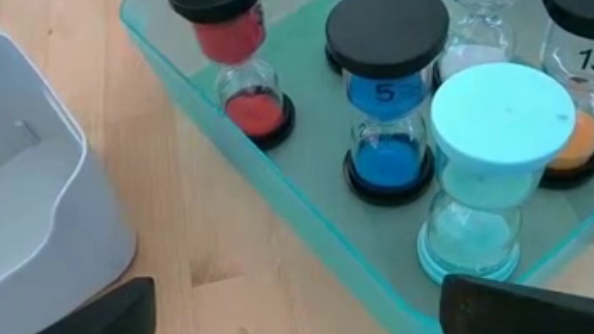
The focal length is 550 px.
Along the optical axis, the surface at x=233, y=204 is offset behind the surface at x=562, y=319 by 0.225 meters.
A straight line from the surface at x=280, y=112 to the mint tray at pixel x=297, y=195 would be 0.108 meters long.
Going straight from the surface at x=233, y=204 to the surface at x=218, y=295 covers 0.054 meters.
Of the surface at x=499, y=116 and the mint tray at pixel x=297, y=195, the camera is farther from the mint tray at pixel x=297, y=195.
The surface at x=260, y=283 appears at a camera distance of 0.268 meters.
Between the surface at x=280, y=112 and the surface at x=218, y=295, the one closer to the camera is the surface at x=218, y=295.
